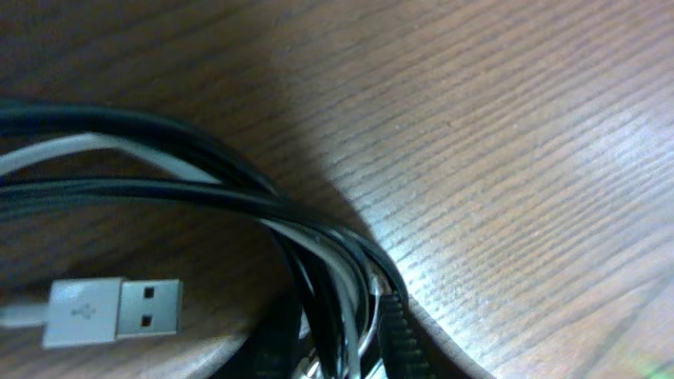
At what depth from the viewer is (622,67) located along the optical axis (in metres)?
0.111

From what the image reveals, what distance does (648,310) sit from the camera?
0.155 m

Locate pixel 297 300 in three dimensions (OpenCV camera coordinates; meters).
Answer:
(-0.012, 0.030, 0.094)

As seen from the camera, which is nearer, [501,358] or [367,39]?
[367,39]

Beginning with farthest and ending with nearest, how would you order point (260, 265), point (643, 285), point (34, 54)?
point (643, 285)
point (260, 265)
point (34, 54)

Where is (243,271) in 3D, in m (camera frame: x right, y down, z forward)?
(-0.025, 0.021, 0.090)

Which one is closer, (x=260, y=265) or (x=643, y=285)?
(x=260, y=265)

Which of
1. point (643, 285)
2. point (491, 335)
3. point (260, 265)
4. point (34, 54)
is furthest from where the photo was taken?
point (643, 285)

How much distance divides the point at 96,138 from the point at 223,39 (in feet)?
0.111

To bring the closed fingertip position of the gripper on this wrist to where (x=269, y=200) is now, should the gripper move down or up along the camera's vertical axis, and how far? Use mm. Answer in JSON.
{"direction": "up", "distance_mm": 31}

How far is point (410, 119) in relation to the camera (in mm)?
93

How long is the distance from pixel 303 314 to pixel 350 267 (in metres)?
0.019

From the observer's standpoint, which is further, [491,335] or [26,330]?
[491,335]

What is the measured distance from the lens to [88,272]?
79 millimetres

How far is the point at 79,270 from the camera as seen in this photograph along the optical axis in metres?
0.078

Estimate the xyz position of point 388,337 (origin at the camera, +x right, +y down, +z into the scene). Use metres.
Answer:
(0.011, 0.034, 0.078)

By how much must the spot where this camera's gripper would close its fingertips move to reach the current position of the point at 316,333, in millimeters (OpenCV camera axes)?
(-6, 7, 1)

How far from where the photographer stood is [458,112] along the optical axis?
0.319 ft

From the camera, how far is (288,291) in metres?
0.095

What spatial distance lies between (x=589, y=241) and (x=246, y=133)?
0.432 ft

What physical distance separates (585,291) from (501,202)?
65 millimetres

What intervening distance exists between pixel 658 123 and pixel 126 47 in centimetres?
17.0

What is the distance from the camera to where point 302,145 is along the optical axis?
3.39 inches

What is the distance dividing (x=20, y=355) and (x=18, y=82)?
0.204 ft

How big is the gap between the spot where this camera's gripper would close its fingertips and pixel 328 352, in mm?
13

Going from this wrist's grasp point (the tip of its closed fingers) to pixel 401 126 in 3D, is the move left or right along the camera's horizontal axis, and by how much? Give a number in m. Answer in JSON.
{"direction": "right", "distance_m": 0.018}

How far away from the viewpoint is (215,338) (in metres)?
0.093
